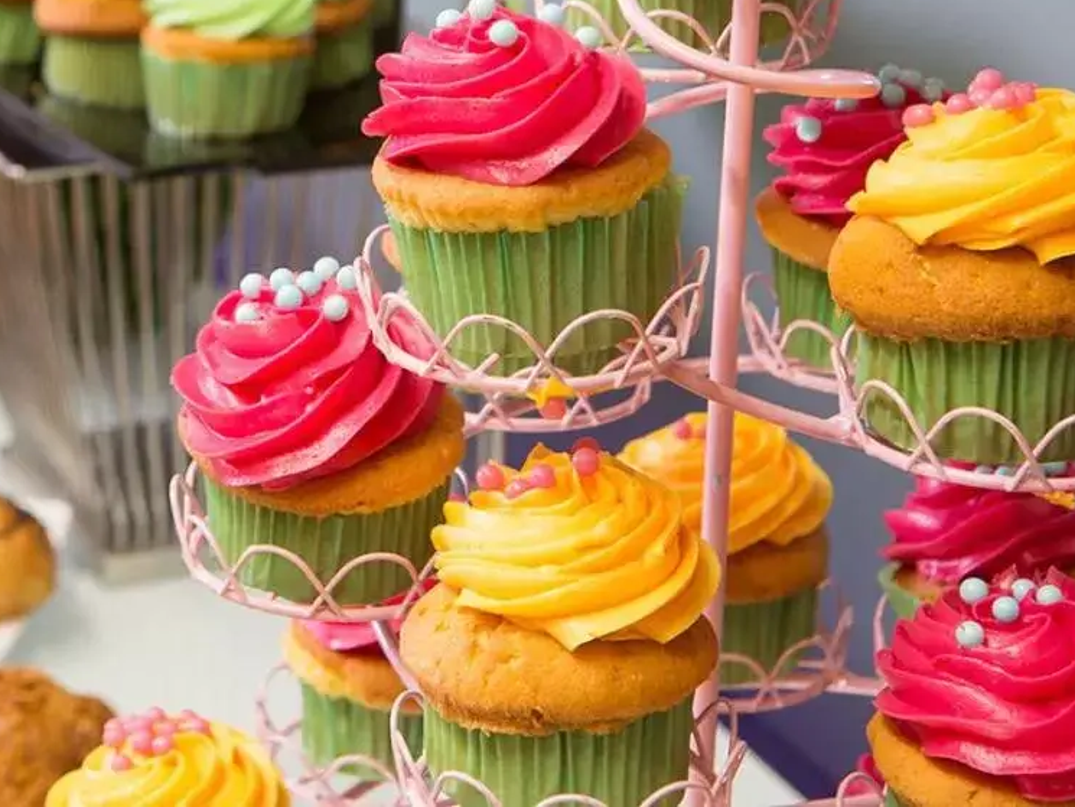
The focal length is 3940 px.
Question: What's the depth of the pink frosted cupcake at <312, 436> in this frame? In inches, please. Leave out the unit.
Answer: 37.4

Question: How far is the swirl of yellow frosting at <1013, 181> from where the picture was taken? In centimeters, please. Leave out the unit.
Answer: 88.1

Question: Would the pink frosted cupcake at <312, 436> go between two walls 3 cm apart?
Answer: No

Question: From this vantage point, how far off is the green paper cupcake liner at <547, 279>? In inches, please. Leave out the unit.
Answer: 35.6

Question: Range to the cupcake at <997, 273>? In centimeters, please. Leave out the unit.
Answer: 88.5

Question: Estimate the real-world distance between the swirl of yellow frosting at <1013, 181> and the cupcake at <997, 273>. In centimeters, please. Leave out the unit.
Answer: 2.1

